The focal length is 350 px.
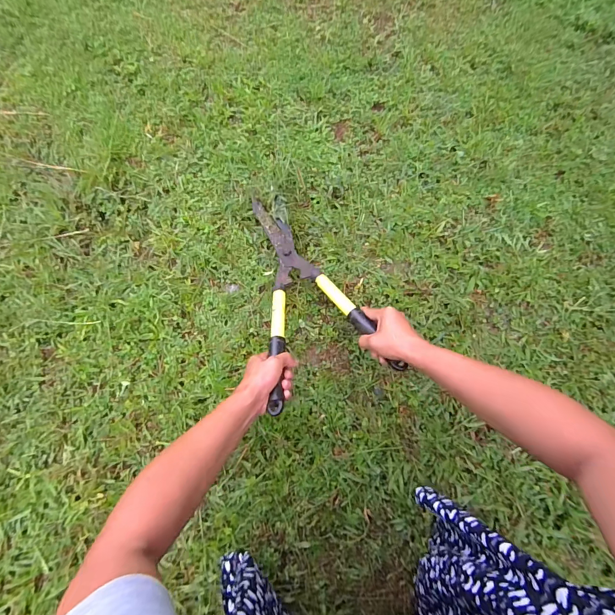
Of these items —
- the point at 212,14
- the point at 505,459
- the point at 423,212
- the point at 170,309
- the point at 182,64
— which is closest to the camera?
the point at 505,459

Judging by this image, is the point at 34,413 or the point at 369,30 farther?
the point at 369,30

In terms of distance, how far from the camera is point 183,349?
0.70 m

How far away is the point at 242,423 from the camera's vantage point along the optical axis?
1.606ft

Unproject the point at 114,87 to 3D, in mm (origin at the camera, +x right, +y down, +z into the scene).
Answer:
(-540, -617, 986)

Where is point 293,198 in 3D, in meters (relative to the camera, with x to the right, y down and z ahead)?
(-0.034, -0.262, 0.848)

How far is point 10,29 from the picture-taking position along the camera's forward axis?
106.2cm

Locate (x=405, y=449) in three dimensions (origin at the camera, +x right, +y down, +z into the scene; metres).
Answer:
(0.176, 0.256, 0.634)

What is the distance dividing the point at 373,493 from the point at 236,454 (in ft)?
0.81

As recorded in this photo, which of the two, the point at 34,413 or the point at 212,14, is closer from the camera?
the point at 34,413

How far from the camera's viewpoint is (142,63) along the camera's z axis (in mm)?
1012

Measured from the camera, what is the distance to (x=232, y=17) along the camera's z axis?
112.5 centimetres

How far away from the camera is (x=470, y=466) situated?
24.65 inches

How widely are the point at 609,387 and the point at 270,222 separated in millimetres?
754

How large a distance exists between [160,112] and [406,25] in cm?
84.8

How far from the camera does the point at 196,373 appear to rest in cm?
68.4

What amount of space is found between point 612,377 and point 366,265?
52.6 centimetres

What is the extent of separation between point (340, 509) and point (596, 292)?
0.70 m

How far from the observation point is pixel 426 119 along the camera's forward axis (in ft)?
3.23

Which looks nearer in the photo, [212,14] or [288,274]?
[288,274]

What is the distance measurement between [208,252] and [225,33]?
77.8 centimetres

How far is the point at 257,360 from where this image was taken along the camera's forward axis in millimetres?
563

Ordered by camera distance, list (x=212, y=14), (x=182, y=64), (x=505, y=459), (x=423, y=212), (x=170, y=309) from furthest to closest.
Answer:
1. (x=212, y=14)
2. (x=182, y=64)
3. (x=423, y=212)
4. (x=170, y=309)
5. (x=505, y=459)
